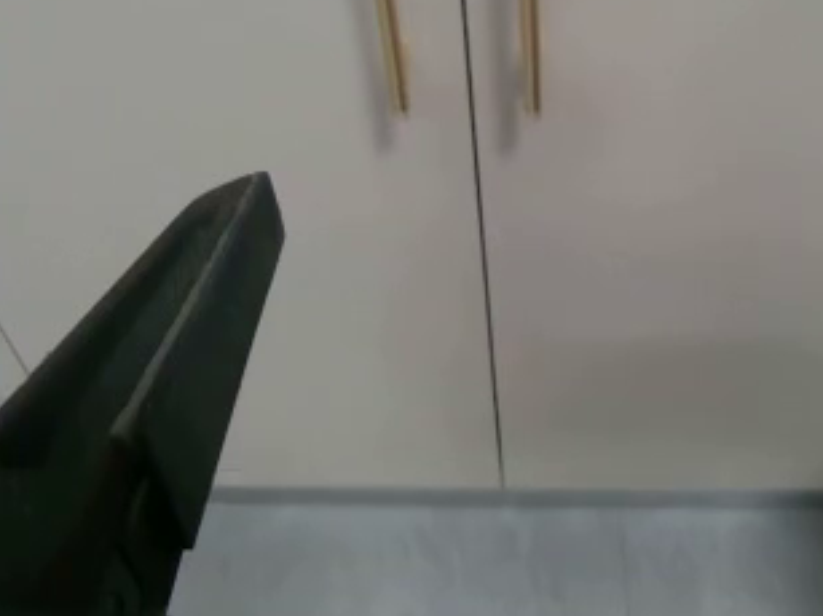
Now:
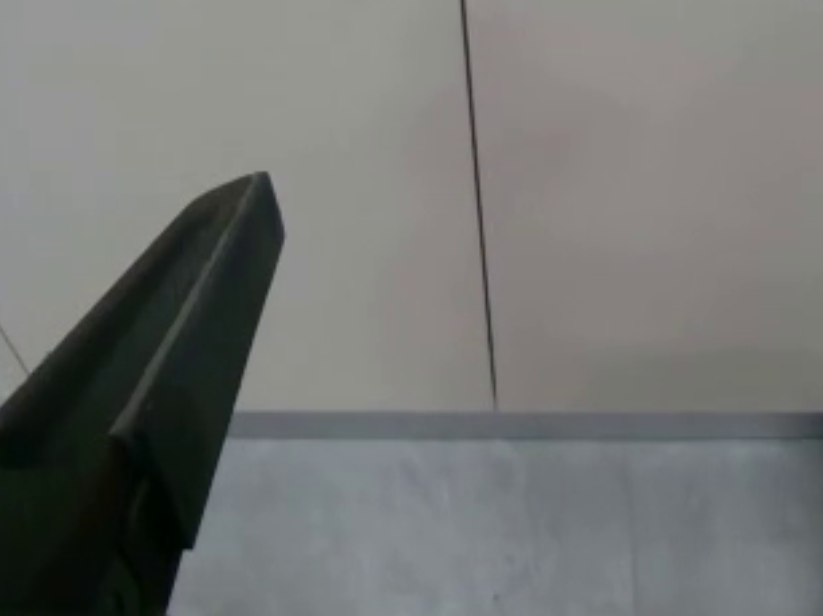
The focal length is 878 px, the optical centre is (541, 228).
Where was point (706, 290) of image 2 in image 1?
[692, 390]
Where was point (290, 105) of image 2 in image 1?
[322, 243]
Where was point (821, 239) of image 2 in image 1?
[795, 350]
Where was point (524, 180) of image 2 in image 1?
[528, 303]
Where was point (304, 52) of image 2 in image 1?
[336, 202]
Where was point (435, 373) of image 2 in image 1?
[447, 456]
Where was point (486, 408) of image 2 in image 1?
[491, 483]
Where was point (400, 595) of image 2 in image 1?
out of view
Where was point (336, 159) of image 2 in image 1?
[362, 285]
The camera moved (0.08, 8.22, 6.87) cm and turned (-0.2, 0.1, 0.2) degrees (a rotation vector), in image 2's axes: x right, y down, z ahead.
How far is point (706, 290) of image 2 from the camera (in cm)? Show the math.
Match in image 1: (692, 390)
Lens distortion: small
Corrected for the turn = (692, 390) rotated by (0.2, -0.1, -0.2) degrees = (691, 386)
Disparity in y = 386 − 290 = 96 px
Pixels from centre = 386 − 228 = 158 px
Depth = (focal length × move down − pixels from centre × move ahead) ÷ disparity = (878 × 8.22 − 158 × 6.87) ÷ 96 = (7217.16 − 1085.46) ÷ 96 = 6131.7 ÷ 96 = 63.9 cm
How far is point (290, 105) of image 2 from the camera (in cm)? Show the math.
Match in image 1: (322, 243)
Lens distortion: small
Corrected for the turn = (322, 243) rotated by (0.2, -0.1, -0.2) degrees = (320, 241)
Disparity in y = 241 − 105 = 136 px
Pixels from centre = 241 − 228 = 13 px
Depth = (focal length × move down − pixels from centre × move ahead) ÷ disparity = (878 × 8.22 − 13 × 6.87) ÷ 136 = (7217.16 − 89.31) ÷ 136 = 7127.85 ÷ 136 = 52.4 cm
